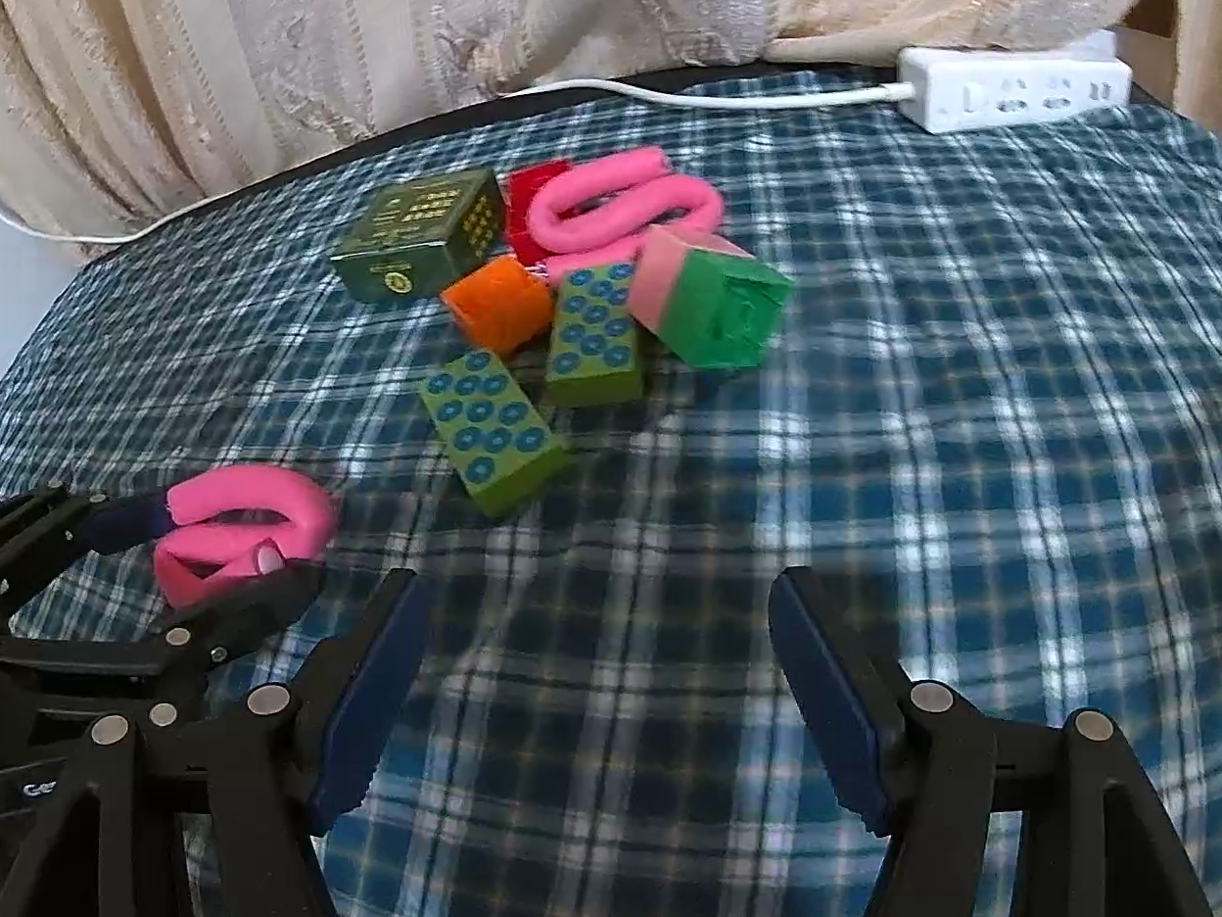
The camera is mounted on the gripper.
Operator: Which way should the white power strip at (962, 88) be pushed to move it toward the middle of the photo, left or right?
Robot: left
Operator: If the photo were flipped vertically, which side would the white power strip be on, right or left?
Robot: right
